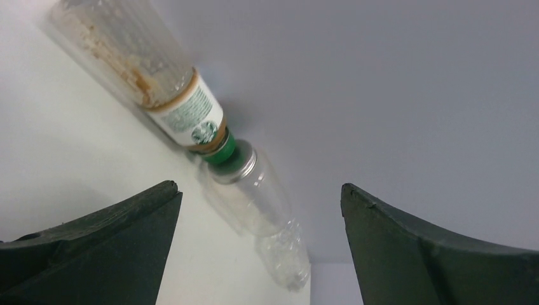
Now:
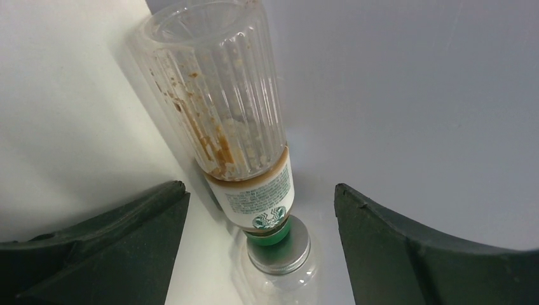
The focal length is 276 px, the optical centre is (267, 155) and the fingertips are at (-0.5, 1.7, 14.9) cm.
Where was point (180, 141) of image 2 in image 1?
[116, 86]
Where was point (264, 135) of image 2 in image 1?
[164, 62]
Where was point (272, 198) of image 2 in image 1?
[196, 114]
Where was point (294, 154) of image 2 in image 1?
[215, 83]
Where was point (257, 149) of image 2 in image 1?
[164, 74]
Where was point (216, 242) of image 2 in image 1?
[179, 168]
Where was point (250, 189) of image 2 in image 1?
[174, 108]
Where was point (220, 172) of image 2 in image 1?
[147, 99]
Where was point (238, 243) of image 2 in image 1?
[203, 170]
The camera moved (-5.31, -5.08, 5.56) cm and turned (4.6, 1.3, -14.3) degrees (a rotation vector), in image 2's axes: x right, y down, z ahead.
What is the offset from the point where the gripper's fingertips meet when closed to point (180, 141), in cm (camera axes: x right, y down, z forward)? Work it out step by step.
Match in image 1: (116, 86)
Lens distortion: small
Without the rotation = (116, 86) rotated by (-4.6, -1.3, 14.3) degrees = (130, 73)
Shift in y = 73 − 141 = -68 px
Pixels from centre = 73 − 155 = -82 px
Depth = (focal length × move down − pixels from centre × move ahead) / shift = (276 × (-5.08) − (-82) × 5.56) / (-68) = (-1402.08 − (-455.92)) / (-68) = -946.16 / (-68) = 13.9 cm
Right of the camera = (x − centre x) × depth / focal length = (180 − 267) × 13.9 / 276 = -4.4 cm
Down from the camera = (y − centre y) × depth / focal length = (141 − 155) × 13.9 / 276 = -0.7 cm
Offset = (right, down, depth) − fingertips = (-4.4, -0.7, 13.9) − (-0.5, 1.7, 14.9) = (-3.9, -2.4, -1.0) cm
Between the fingers? no
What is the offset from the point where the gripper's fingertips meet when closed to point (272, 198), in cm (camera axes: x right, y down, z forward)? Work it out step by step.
Match in image 1: (196, 114)
Lens distortion: small
Without the rotation = (196, 114) rotated by (-4.6, -1.3, 14.3) degrees = (200, 119)
Shift in y = 119 − 198 = -79 px
Pixels from centre = 119 − 155 = -36 px
Depth = (focal length × move down − pixels from centre × move ahead) / shift = (276 × (-5.08) − (-36) × 5.56) / (-79) = (-1402.08 − (-200.16)) / (-79) = -1201.92 / (-79) = 15.2 cm
Right of the camera = (x − centre x) × depth / focal length = (272 − 267) × 15.2 / 276 = 0.3 cm
Down from the camera = (y − centre y) × depth / focal length = (198 − 155) × 15.2 / 276 = 2.4 cm
Offset = (right, down, depth) − fingertips = (0.3, 2.4, 15.2) − (-0.5, 1.7, 14.9) = (0.8, 0.7, 0.3) cm
Between the fingers? yes
